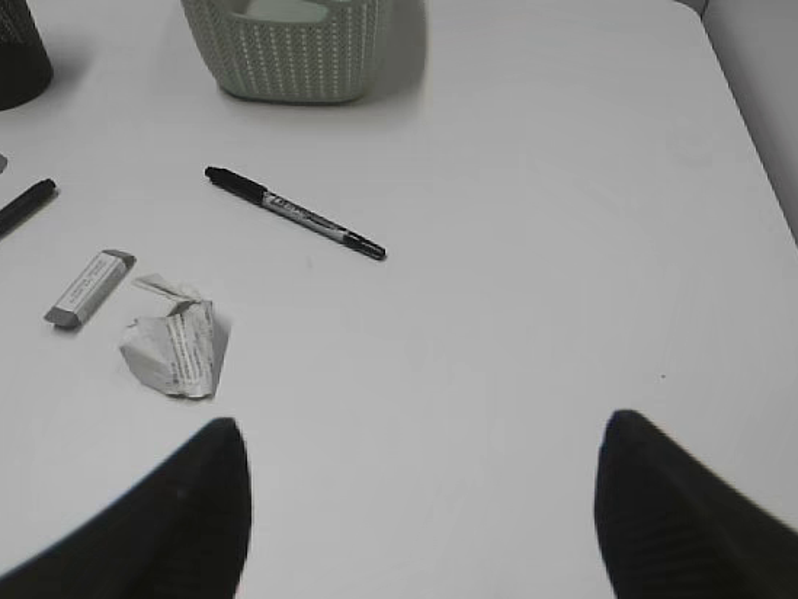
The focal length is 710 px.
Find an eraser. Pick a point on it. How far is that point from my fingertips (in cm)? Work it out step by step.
Where the fingertips would meet: pixel (428, 471), depth ≈ 12.1 cm
Eraser: pixel (108, 268), depth ≈ 42.0 cm
Ahead = object depth − fingertip depth = 42.0 − 12.1 = 29.9 cm
Right of the fingertips ≈ -19.0 cm
Down from the fingertips ≈ -5.7 cm
Total distance = √(ahead² + right² + down²) = √(29.9² + (-19.0)² + (-5.7)²) = 35.9 cm
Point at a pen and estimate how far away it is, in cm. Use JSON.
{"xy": [227, 181], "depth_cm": 47.5}
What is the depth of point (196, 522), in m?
0.10
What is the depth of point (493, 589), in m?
0.33
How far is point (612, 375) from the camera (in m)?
0.41
